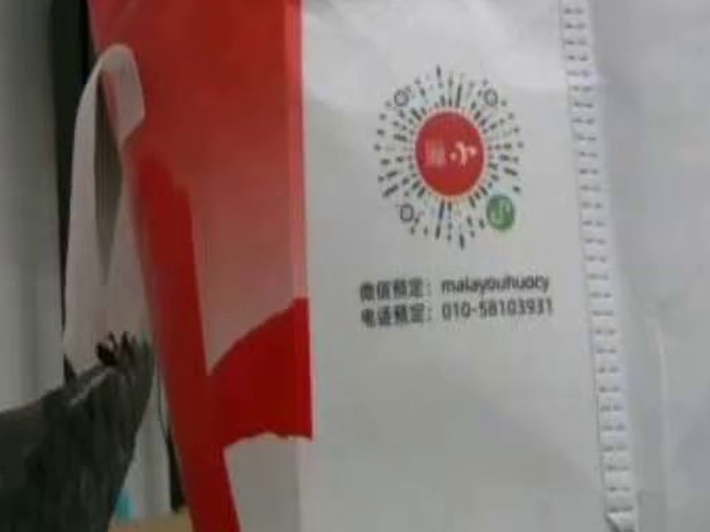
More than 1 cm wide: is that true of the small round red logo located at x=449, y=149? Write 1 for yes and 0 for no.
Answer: 1
